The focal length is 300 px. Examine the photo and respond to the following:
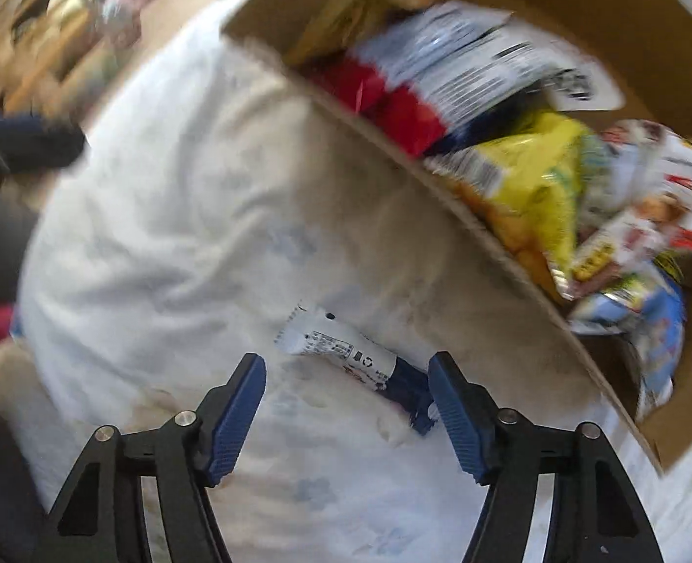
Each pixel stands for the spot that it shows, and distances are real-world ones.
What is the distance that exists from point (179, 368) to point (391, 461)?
0.124 m

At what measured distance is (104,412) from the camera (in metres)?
0.137

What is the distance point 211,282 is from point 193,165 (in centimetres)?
7.7

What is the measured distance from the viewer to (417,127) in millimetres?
110

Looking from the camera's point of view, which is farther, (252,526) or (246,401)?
(252,526)

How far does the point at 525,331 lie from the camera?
0.465ft

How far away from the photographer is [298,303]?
15.0cm

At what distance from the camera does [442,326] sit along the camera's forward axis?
14.6 centimetres

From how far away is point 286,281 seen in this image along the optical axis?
5.99 inches

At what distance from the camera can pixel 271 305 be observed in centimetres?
15.1

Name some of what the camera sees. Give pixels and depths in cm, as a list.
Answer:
- white-and-navy sachet [355,354]: 12.7 cm

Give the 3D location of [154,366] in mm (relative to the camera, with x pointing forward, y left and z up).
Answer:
(144, 110, -49)

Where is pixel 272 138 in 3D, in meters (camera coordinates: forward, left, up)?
(0.164, 0.044, 0.086)

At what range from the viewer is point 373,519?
0.420ft

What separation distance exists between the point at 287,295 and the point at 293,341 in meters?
0.028

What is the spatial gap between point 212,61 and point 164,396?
0.243 m

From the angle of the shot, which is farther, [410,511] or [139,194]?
[139,194]

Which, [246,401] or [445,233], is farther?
[445,233]
